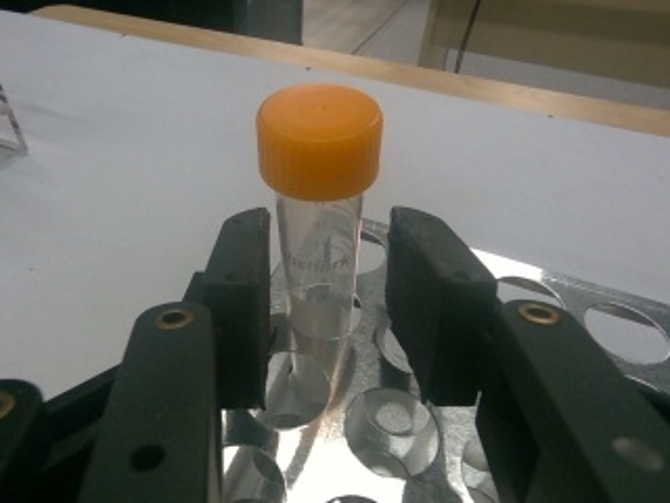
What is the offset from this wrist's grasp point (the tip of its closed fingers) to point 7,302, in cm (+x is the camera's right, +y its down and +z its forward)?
(-14.8, 1.7, 8.1)

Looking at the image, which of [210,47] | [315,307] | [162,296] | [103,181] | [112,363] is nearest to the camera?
[315,307]

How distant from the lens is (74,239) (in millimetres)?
226

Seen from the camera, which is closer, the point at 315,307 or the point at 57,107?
the point at 315,307

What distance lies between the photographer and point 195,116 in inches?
12.90

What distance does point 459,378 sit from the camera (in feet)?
0.274

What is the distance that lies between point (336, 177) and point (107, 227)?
20.3 centimetres

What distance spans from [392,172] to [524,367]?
0.237m

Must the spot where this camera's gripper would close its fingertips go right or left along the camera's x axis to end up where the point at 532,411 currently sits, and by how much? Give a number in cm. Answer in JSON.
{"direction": "right", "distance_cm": 2.6}

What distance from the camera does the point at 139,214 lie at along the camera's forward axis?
244mm

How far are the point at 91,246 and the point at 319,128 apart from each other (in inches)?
7.79

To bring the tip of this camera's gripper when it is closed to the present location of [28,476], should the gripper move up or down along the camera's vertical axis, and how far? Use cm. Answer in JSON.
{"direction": "down", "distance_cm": 2.1}

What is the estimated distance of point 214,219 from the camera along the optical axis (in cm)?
24.7

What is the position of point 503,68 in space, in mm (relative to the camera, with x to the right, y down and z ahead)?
(514, -563, 1439)

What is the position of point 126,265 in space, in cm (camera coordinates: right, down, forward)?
(-10.3, 0.7, 21.7)

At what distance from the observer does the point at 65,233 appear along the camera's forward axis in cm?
22.9

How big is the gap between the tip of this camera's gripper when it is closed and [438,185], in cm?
19.1

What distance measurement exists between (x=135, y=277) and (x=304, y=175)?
0.554 ft

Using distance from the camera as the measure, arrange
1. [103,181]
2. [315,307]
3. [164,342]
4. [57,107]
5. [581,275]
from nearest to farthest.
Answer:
1. [164,342]
2. [315,307]
3. [581,275]
4. [103,181]
5. [57,107]

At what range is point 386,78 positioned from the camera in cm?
44.5

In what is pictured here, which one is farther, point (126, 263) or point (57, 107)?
point (57, 107)

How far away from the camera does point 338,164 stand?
70mm

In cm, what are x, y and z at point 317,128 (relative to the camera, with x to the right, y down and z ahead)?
(-0.3, -1.9, 7.0)

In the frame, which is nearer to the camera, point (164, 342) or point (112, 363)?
point (164, 342)

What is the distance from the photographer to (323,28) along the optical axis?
2.570 meters

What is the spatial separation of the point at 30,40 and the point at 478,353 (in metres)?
0.513
